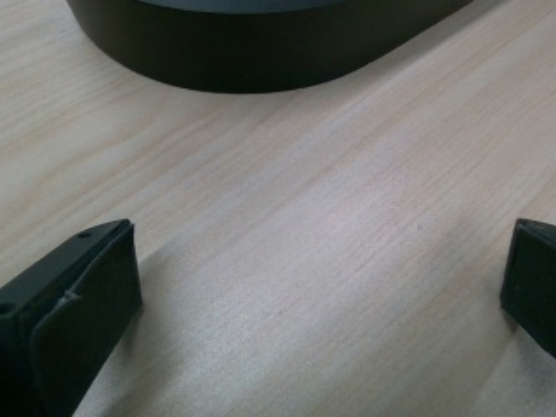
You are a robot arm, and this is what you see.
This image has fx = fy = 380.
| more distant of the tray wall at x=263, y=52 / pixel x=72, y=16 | pixel x=72, y=16 |
